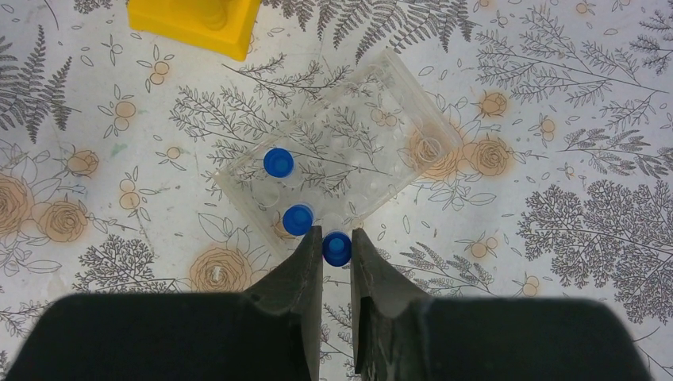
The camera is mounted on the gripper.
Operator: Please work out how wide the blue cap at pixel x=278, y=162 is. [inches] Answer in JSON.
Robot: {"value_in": 0.5}
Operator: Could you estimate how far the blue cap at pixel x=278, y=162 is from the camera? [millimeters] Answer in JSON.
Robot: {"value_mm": 145}
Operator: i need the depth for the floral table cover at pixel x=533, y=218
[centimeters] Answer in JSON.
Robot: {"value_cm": 24.9}
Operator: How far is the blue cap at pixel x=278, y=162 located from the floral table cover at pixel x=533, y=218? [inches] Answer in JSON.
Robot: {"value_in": 7.8}
